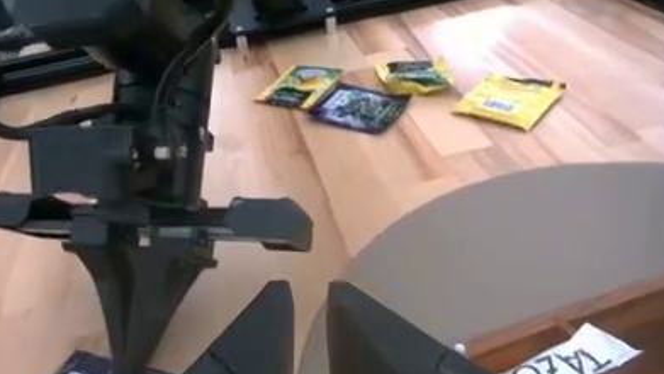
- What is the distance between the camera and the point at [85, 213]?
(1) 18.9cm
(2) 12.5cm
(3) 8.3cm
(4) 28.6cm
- (4) 28.6cm
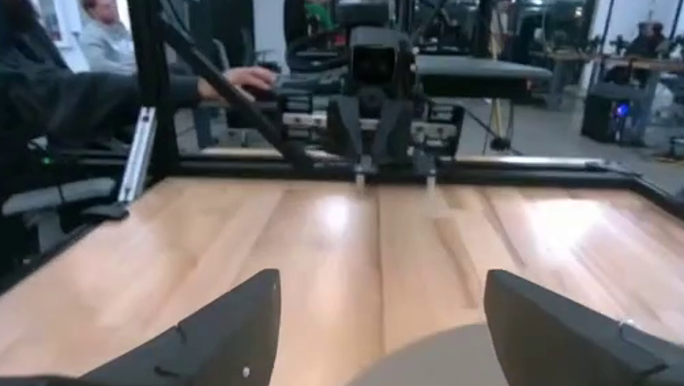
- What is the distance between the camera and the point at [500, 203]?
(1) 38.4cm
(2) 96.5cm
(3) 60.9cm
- (3) 60.9cm
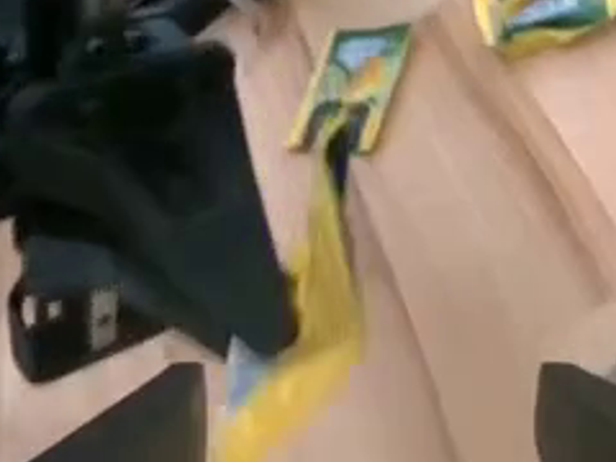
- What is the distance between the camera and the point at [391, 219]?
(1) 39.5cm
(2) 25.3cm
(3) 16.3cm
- (1) 39.5cm
